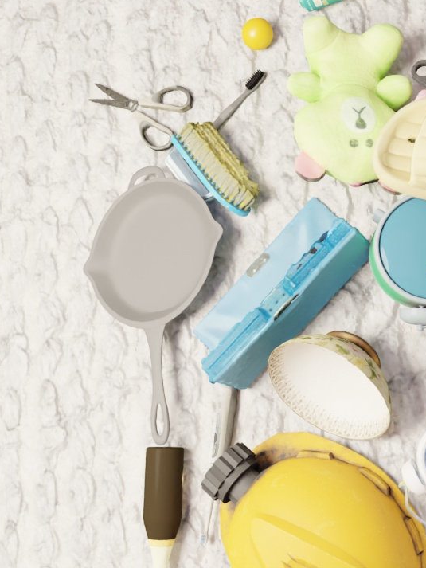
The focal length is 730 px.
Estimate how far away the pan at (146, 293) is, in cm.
91.3
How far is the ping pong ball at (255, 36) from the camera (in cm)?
93.7
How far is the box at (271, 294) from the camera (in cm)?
84.1
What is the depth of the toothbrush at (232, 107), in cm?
95.0
